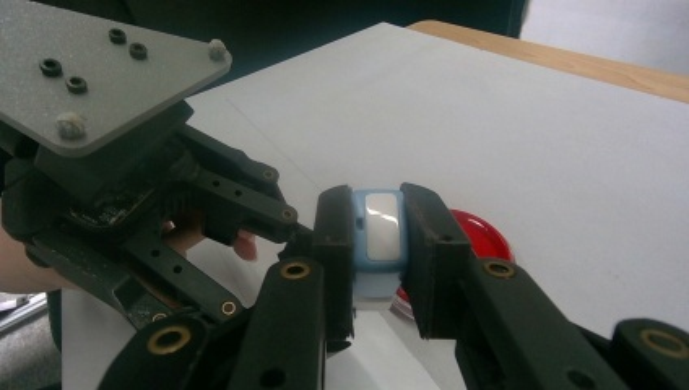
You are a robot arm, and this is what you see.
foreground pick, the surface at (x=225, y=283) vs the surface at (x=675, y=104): the surface at (x=225, y=283)
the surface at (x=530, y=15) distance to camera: 56.9 inches
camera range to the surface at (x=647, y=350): 2.1 inches
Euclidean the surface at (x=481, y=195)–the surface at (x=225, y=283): 7.5 inches
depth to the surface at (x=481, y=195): 10.1 inches
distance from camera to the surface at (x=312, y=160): 12.7 inches
